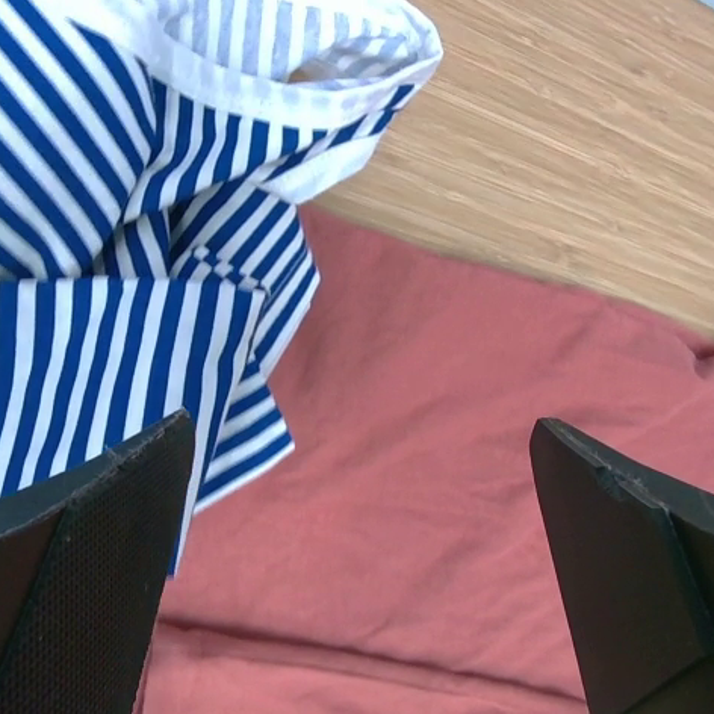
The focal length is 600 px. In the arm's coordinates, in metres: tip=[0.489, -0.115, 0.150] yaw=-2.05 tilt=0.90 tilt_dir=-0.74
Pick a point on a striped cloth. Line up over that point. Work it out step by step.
Striped cloth: at (112, 153)
Going straight down, the gripper lands at: (280, 389)
Error right in the image ~ -0.063 m
Error up in the image ~ 0.076 m
Image right, in the arm's axes = (cos(yaw), sin(yaw)) = (cos(-2.05), sin(-2.05)) = (-0.461, -0.887)
Image up, in the arm's axes = (-sin(yaw), cos(yaw)) = (0.887, -0.461)
Move = error right * image right + error up * image up = -0.063 * (-0.461, -0.887) + 0.076 * (0.887, -0.461) = (0.096, 0.021) m
Target = tip + move = (0.489, -0.115) + (0.096, 0.021) = (0.585, -0.094) m
Distance to move = sqrt(0.096**2 + 0.021**2) = 0.098 m
Lined up to begin with (within 0.02 m)? 0.098 >= 0.02, so no
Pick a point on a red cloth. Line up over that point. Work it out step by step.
Red cloth: at (374, 577)
Going straight down, the gripper lands at: (280, 389)
Error right in the image ~ 0.047 m
Error up in the image ~ -0.094 m
Image right, in the arm's axes = (cos(yaw), sin(yaw)) = (cos(-2.05), sin(-2.05)) = (-0.461, -0.887)
Image up, in the arm's axes = (-sin(yaw), cos(yaw)) = (0.887, -0.461)
Move = error right * image right + error up * image up = 0.047 * (-0.461, -0.887) + (-0.094) * (0.887, -0.461) = (-0.105, 0.002) m
Target = tip + move = (0.489, -0.115) + (-0.105, 0.002) = (0.384, -0.113) m
Distance to move = sqrt((-0.105)**2 + 0.002**2) = 0.105 m
Lined up to begin with (within 0.02 m)? 0.105 >= 0.02, so no
